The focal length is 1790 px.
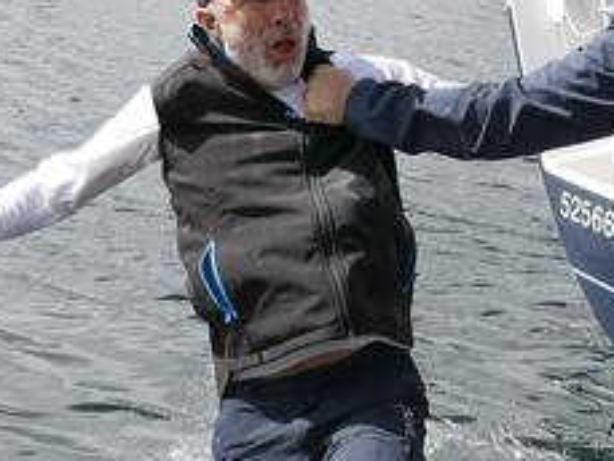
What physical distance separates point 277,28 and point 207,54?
217mm

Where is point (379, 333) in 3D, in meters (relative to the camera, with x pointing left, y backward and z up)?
(-0.18, -4.48, -0.26)

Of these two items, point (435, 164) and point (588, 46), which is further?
point (435, 164)

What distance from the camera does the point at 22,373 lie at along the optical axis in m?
8.38

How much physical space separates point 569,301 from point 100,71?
316 inches

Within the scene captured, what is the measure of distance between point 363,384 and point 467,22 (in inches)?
606

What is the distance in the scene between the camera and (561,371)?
8.42m

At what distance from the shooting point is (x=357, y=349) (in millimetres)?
4546

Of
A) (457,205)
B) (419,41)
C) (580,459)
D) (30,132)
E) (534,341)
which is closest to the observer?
(580,459)

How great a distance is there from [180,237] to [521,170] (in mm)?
7865

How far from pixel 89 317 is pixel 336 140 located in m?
4.85

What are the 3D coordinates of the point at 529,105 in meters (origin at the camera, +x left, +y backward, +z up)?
(-0.51, -4.08, 0.29)

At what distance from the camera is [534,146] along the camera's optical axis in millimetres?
4141

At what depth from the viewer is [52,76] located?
53.2ft

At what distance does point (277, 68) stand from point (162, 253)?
5902 millimetres

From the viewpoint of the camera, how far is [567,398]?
8.05m

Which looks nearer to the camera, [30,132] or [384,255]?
[384,255]

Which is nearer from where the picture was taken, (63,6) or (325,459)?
(325,459)

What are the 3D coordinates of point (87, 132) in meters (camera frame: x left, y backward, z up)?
(1.69, -13.93, 0.76)

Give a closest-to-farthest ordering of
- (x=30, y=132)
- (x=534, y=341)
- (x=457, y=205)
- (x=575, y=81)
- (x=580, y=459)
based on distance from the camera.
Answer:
(x=575, y=81)
(x=580, y=459)
(x=534, y=341)
(x=457, y=205)
(x=30, y=132)

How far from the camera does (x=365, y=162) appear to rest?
4562mm

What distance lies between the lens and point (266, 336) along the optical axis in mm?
4518

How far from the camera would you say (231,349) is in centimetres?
463
